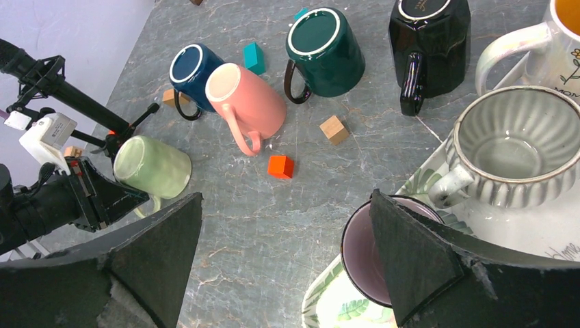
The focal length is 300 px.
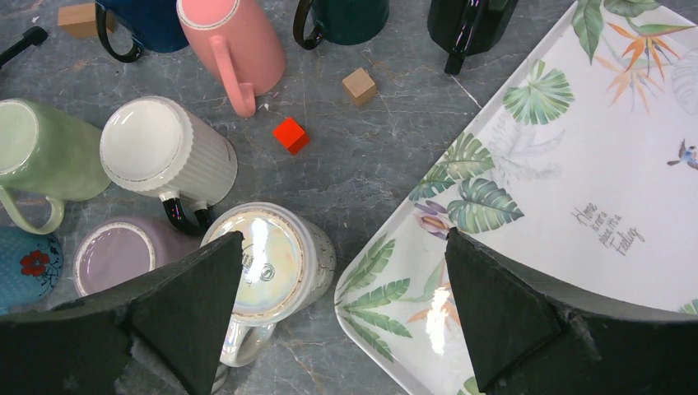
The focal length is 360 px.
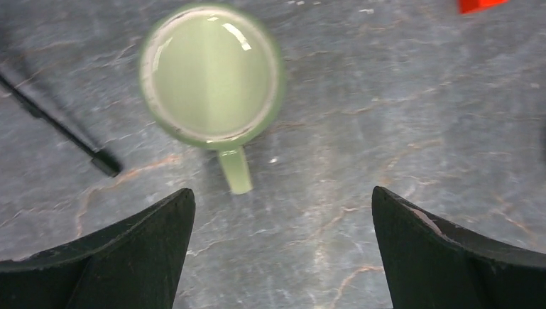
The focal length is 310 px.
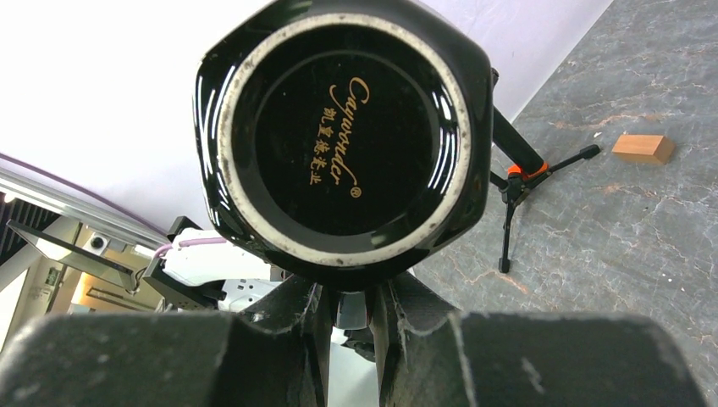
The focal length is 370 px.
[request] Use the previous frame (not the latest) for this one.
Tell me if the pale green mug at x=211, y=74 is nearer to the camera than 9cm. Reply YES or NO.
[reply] NO.
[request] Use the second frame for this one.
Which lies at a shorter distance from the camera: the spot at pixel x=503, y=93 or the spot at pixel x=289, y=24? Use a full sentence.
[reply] Out of the spot at pixel x=503, y=93 and the spot at pixel x=289, y=24, closest to the camera is the spot at pixel x=503, y=93.
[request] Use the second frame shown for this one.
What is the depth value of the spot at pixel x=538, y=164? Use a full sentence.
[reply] The distance between the lens and the spot at pixel x=538, y=164 is 34.7cm.
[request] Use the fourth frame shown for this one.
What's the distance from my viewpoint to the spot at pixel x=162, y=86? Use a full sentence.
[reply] The depth of the spot at pixel x=162, y=86 is 66.9cm.
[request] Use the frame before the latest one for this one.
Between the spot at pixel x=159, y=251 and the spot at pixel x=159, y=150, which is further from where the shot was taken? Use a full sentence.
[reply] Between the spot at pixel x=159, y=251 and the spot at pixel x=159, y=150, the one that lies farther from the camera is the spot at pixel x=159, y=150.
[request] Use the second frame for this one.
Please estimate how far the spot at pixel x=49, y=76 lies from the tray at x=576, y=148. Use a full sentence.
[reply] Measured point to point, the spot at pixel x=49, y=76 and the tray at x=576, y=148 are 60.2cm apart.
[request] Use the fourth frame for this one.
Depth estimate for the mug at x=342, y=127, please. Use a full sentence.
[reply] The range from the camera to the mug at x=342, y=127 is 8.3cm.
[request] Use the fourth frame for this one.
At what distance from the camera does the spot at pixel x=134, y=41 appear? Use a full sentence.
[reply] From the lens, the spot at pixel x=134, y=41 is about 62.8cm away.
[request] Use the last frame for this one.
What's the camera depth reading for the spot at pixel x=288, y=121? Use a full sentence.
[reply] From the lens, the spot at pixel x=288, y=121 is about 8.1cm away.
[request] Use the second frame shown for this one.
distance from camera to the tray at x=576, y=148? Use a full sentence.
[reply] The tray at x=576, y=148 lies at roughly 34.7cm from the camera.
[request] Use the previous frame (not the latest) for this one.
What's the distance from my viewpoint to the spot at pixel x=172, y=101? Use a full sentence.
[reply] From the lens, the spot at pixel x=172, y=101 is about 16.4cm away.
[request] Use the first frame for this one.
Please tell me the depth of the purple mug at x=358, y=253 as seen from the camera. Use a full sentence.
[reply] The purple mug at x=358, y=253 lies at roughly 26.8cm from the camera.
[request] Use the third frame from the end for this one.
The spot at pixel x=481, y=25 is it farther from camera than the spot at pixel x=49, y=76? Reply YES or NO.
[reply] NO.
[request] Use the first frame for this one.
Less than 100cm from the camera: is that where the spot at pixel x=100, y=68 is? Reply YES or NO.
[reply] YES.
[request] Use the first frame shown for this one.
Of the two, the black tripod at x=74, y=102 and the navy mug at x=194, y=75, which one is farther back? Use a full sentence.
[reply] Ranking the black tripod at x=74, y=102 and the navy mug at x=194, y=75 by depth, the farther comes out as the black tripod.
